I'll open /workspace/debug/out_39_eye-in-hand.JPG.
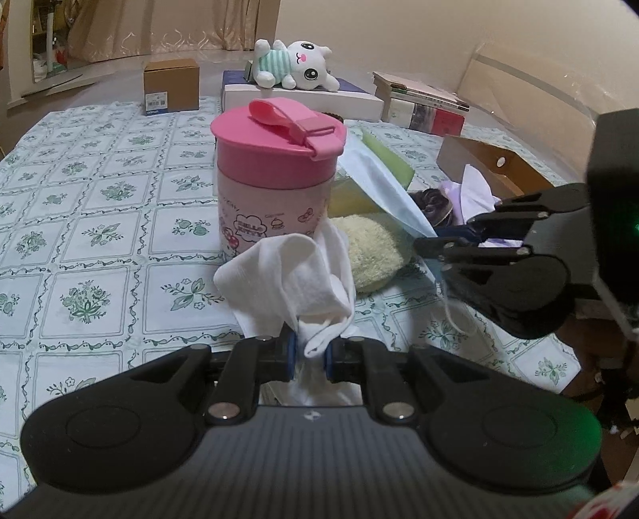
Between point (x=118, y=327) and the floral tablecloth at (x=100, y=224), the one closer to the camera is point (x=118, y=327).
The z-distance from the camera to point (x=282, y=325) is 0.132m.
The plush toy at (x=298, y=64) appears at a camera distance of 0.523m.
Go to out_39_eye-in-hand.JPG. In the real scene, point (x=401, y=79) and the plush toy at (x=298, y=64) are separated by 0.334m, point to point.
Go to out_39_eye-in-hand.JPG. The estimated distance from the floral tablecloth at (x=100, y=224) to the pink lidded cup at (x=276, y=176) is 0.231m.
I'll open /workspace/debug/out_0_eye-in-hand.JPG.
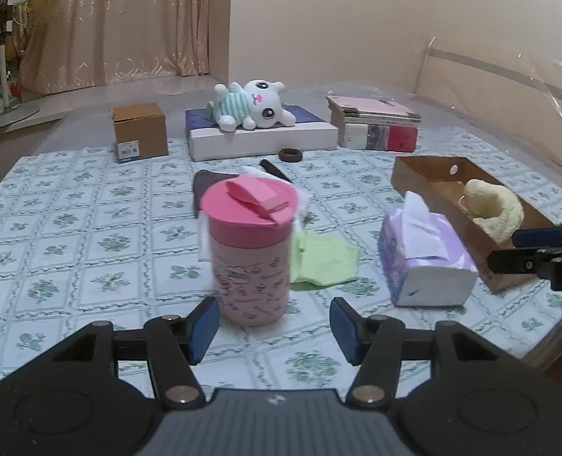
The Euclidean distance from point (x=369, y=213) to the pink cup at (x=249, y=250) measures 0.317m.
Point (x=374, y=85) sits 1.638m from the camera.
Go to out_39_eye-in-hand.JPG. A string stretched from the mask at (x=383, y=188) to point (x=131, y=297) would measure 0.230m.
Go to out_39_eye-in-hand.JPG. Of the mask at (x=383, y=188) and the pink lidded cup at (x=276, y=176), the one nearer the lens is the pink lidded cup.
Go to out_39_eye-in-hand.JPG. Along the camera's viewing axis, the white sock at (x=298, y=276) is 0.133m out.
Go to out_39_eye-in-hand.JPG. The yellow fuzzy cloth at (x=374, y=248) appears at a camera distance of 0.240m.
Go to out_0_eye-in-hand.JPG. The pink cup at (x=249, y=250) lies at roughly 0.277m from the camera.
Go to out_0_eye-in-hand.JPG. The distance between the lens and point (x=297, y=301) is 0.365m.
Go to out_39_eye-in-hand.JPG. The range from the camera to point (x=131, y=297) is 0.212m.
